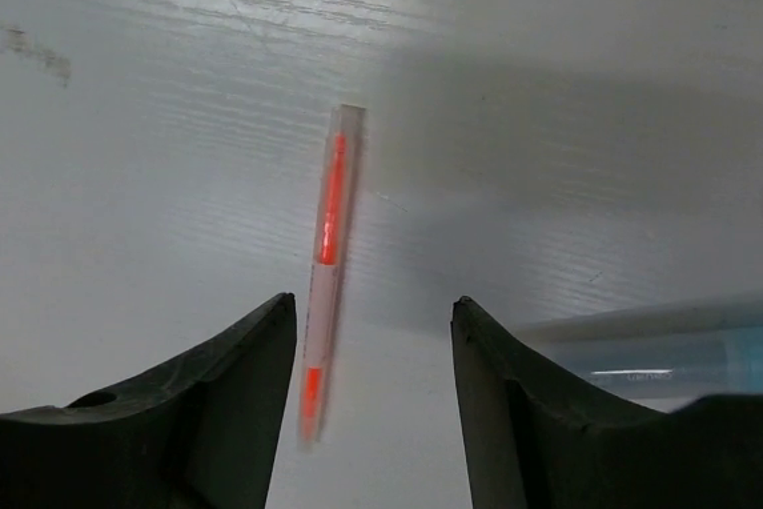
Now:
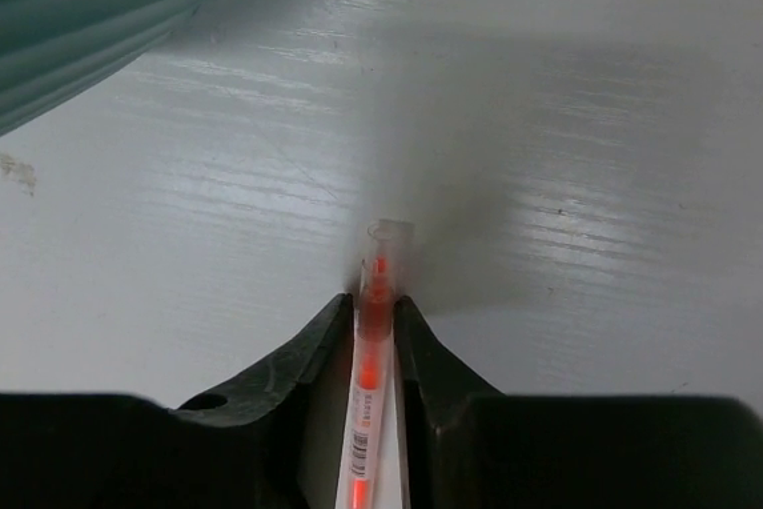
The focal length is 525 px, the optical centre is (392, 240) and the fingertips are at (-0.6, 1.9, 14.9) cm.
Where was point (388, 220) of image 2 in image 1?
[348, 105]
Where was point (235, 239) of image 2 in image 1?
[233, 128]
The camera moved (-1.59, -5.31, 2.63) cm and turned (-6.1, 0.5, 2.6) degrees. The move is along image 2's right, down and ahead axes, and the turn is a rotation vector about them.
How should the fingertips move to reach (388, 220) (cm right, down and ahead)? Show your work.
In image 1: (348, 105)
Lens distortion: small
Without the rotation = (348, 105) rotated by (6.1, -0.5, -2.6) degrees = (334, 46)
Parallax in y = 46 − 220 = -174 px
Pixels from centre = 46 − 240 = -194 px
Depth = (focal length × move down − pixels from centre × move ahead) ÷ parallax = (525 × (-5.31) − (-194) × 2.63) ÷ (-174) = (-2787.75 − (-510.22)) ÷ (-174) = -2277.53 ÷ (-174) = 13.1 cm
Right of the camera = (x − centre x) × depth ÷ focal length = (388 − 392) × 13.1 ÷ 525 = -0.1 cm
Down from the camera = (y − centre y) × depth ÷ focal length = (220 − 240) × 13.1 ÷ 525 = -0.5 cm
Offset = (right, down, depth) − fingertips = (-0.1, -0.5, 13.1) − (-0.6, 1.9, 14.9) = (0.5, -2.4, -1.8) cm
Between the fingers? no
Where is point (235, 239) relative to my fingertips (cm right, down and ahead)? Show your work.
In image 1: (233, 128)
Lens distortion: small
Without the rotation = (233, 128) rotated by (6.1, -0.5, -2.6) degrees = (217, 75)
Parallax in y = 75 − 239 = -164 px
Pixels from centre = 75 − 240 = -165 px
Depth = (focal length × move down − pixels from centre × move ahead) ÷ parallax = (525 × (-5.31) − (-165) × 2.63) ÷ (-164) = (-2787.75 − (-433.95)) ÷ (-164) = -2353.8 ÷ (-164) = 14.4 cm
Right of the camera = (x − centre x) × depth ÷ focal length = (235 − 392) × 14.4 ÷ 525 = -4.3 cm
Down from the camera = (y − centre y) × depth ÷ focal length = (239 − 240) × 14.4 ÷ 525 = 0.0 cm
Offset = (right, down, depth) − fingertips = (-4.3, 0.0, 14.4) − (-0.6, 1.9, 14.9) = (-3.7, -1.9, -0.5) cm
Between the fingers? maybe
